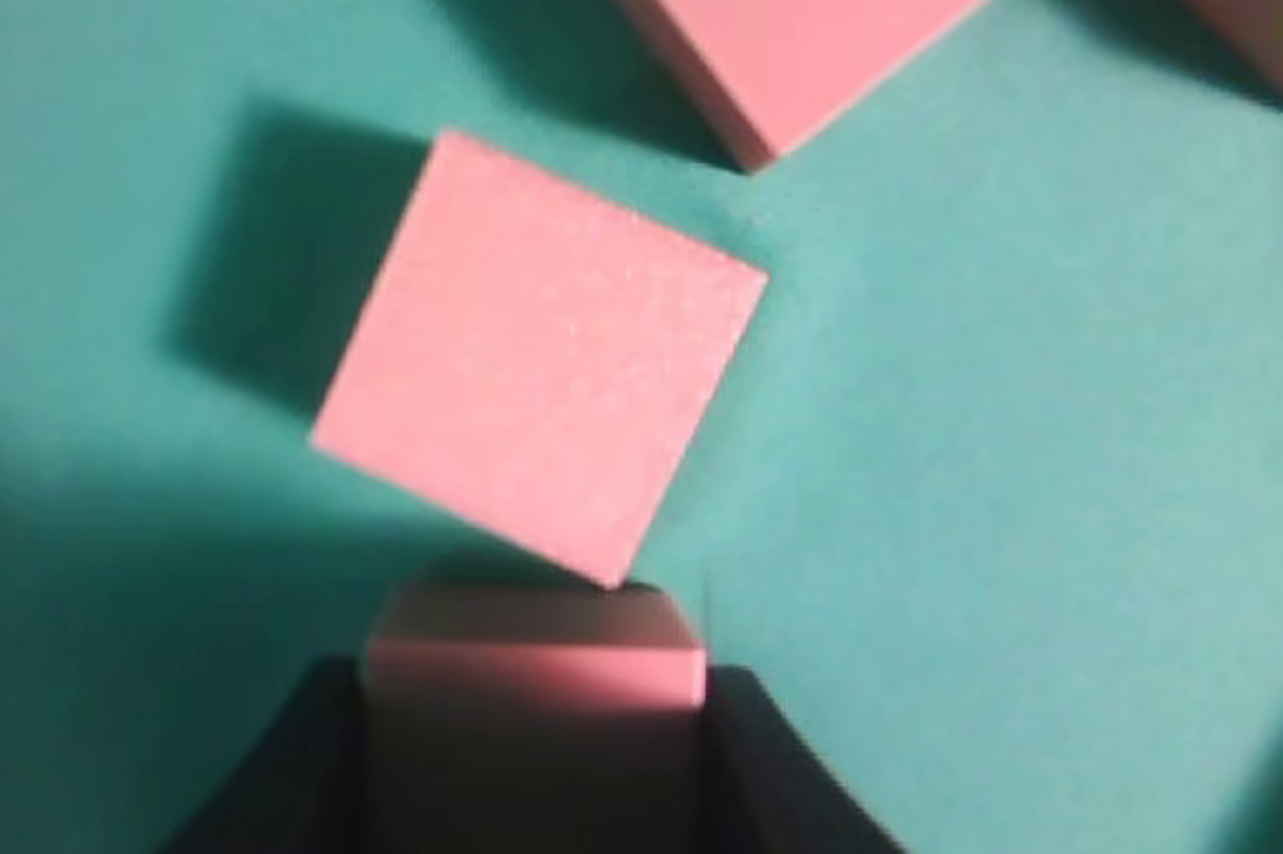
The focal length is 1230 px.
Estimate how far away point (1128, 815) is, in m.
0.134
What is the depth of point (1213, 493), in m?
0.130
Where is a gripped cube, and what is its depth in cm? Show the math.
Pixel: (533, 712)
Endpoints: (368, 781), (697, 787)
Size in the image = sqrt((697 - 368)^2 + (787 - 781)^2) = 329 px
Actual size: about 2.9 cm
Distance from the camera = focal length * actual size / size in the image = 1230 * 2.9 / 329 = 10.8 cm
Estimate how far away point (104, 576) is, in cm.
14.1
